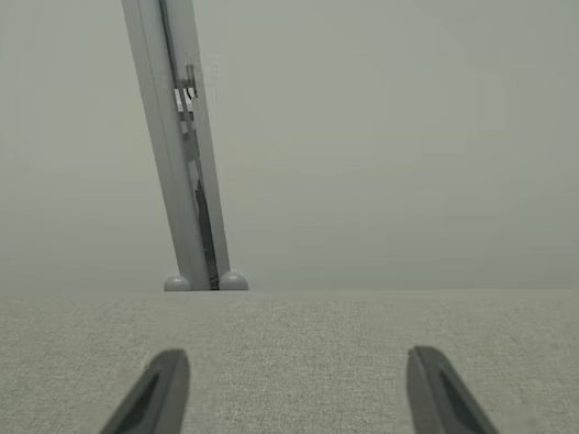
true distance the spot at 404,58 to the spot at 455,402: 57.5 centimeters
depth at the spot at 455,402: 8.7 centimeters
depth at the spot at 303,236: 71.6 centimeters
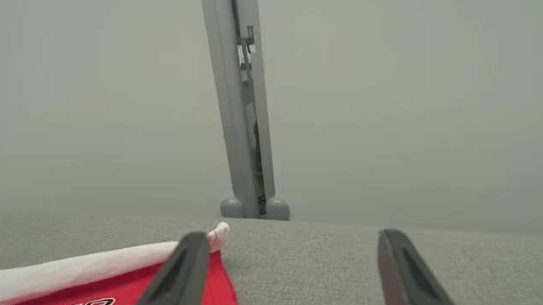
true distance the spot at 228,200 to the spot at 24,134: 39.2 centimeters
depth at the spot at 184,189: 72.9 centimeters
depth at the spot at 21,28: 68.9 centimeters
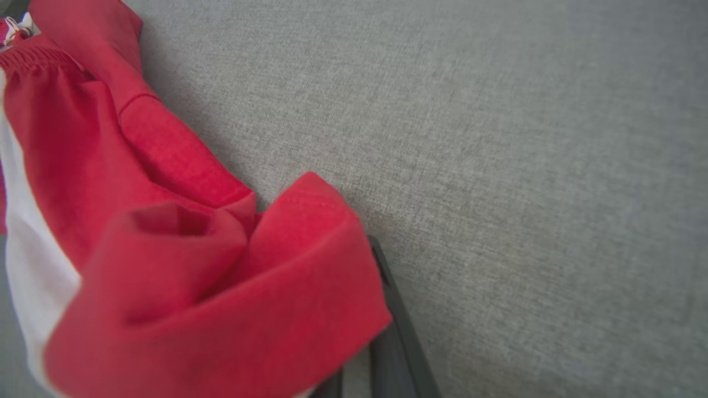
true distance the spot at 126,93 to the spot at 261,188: 7.1 centimeters
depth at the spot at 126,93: 11.4 centimeters
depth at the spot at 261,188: 11.9 centimeters
